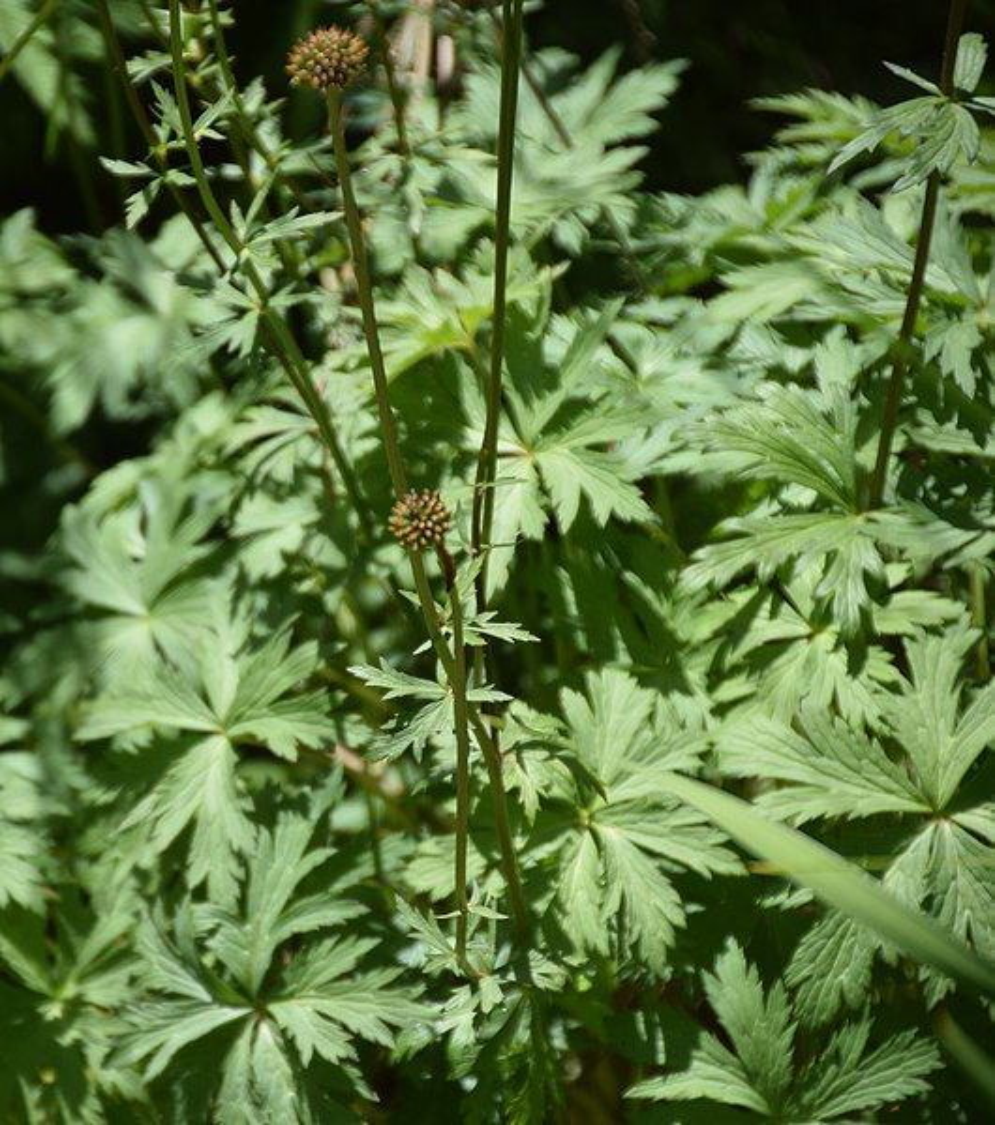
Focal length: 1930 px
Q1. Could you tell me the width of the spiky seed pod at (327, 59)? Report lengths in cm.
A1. 1.8 centimeters

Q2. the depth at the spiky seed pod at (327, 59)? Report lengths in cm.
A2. 40.4 centimeters

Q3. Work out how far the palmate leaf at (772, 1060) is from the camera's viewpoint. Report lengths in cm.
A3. 46.4 centimeters

